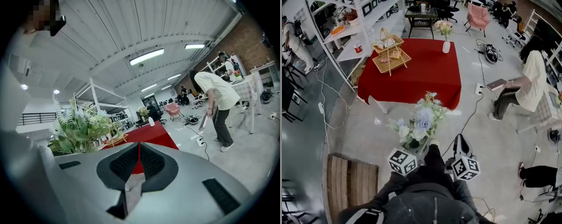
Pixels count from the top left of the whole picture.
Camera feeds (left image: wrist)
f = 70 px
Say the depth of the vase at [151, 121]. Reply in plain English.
The range from the camera to the vase at [151, 121] is 0.86 metres.

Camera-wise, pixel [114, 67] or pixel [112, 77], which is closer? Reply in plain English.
Between pixel [114, 67] and pixel [112, 77], the lens is nearest to pixel [114, 67].

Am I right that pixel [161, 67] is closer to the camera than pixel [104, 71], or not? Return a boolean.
false

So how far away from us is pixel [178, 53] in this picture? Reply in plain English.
From where the picture was taken, pixel [178, 53] is about 2.34 metres away.

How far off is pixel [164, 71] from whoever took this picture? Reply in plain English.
Looking through the camera, pixel [164, 71] is about 3.77 metres away.

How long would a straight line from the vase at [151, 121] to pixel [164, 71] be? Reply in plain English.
A straight line from the vase at [151, 121] to pixel [164, 71] would be 4.23 metres long.

